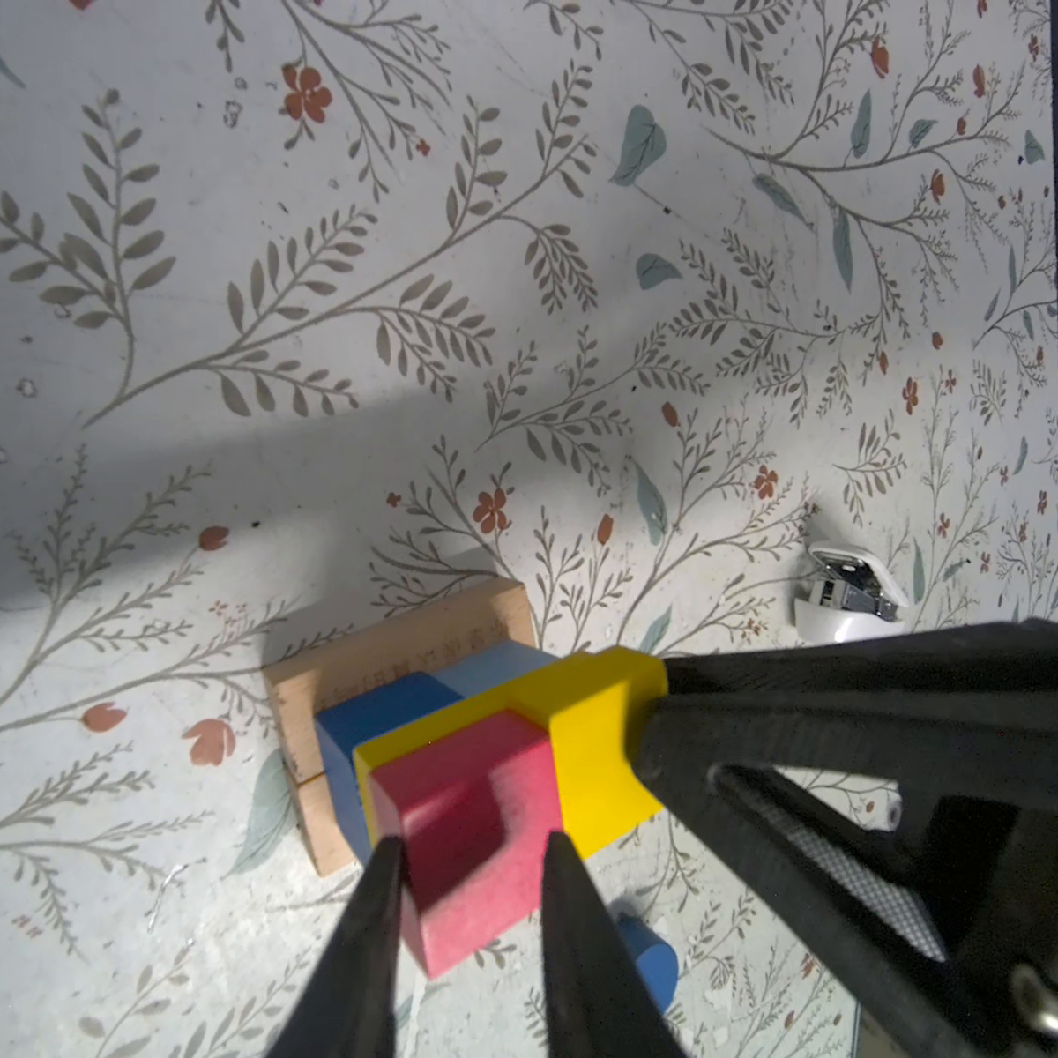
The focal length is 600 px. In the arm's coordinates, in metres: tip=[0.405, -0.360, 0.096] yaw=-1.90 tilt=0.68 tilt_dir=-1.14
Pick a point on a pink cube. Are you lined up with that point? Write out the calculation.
Pink cube: at (453, 806)
Going straight down, the gripper lands at: (459, 864)
Error right in the image ~ -0.001 m
Error up in the image ~ 0.010 m
Image right, in the arm's axes = (cos(yaw), sin(yaw)) = (cos(-1.90), sin(-1.90)) = (-0.323, -0.946)
Image up, in the arm's axes = (-sin(yaw), cos(yaw)) = (0.946, -0.323)
Move = error right * image right + error up * image up = -0.001 * (-0.323, -0.946) + 0.010 * (0.946, -0.323) = (0.010, -0.002) m
Target = tip + move = (0.405, -0.360) + (0.010, -0.002) = (0.415, -0.362) m
Distance to move = sqrt(0.010**2 + (-0.002)**2) = 0.010 m
Lined up (within 0.02 m)? 0.010 < 0.02, so yes
